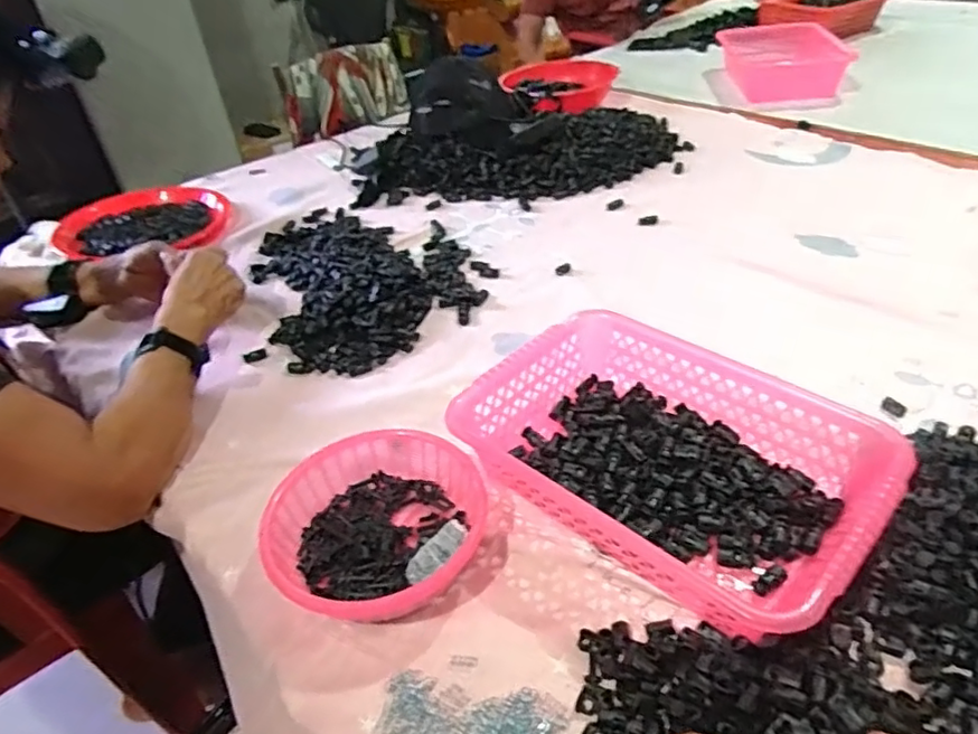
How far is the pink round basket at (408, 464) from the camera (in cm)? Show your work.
Endpoints: (260, 521), (488, 521)
Real span ≈ 18.2 cm
Span in the image = 488 - 260 = 228 px
Focal length ≈ 640 px
Distance from the camera = focal length · real span / span in the image = 640 · 18.2 / 228 = 51.1 cm
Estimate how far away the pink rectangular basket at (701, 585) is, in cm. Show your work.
Endpoints: (512, 352), (855, 577)
Real span ≈ 33.7 cm
Span in the image = √((855 - 512)² + (577 - 352)²) = 410 px
Distance from the camera = focal length · real span / span in the image = 640 · 33.7 / 410 = 52.6 cm
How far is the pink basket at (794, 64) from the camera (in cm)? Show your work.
Endpoints: (724, 67), (856, 58)
Real span ≈ 28.0 cm
Span in the image = √((856 - 724)² + (67 - 58)²) = 132 px
Distance from the camera = focal length · real span / span in the image = 640 · 28.0 / 132 = 135.8 cm
